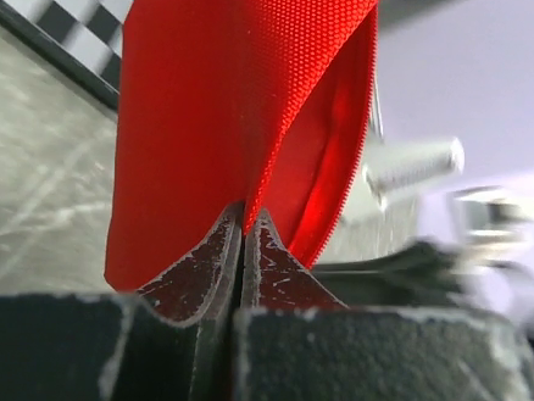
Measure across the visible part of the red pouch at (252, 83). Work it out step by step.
Actual size ≈ 9.3 cm
Edges: (124, 39), (366, 122)
Apparent size = √((366 - 124)² + (122 - 39)²) = 256 px
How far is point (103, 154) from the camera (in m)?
0.463
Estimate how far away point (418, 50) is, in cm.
78.4
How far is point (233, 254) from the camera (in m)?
0.102
